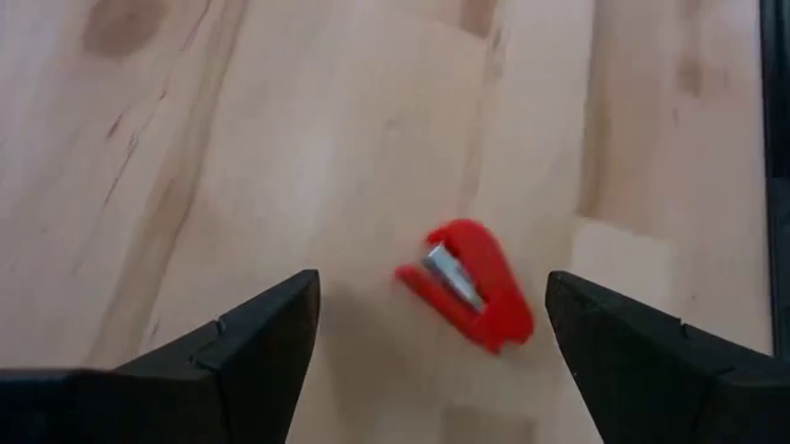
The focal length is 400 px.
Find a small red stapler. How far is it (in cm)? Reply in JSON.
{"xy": [468, 285], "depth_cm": 11.6}
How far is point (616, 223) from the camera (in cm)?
15.0
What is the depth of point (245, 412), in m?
0.068
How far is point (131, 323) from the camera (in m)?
0.101
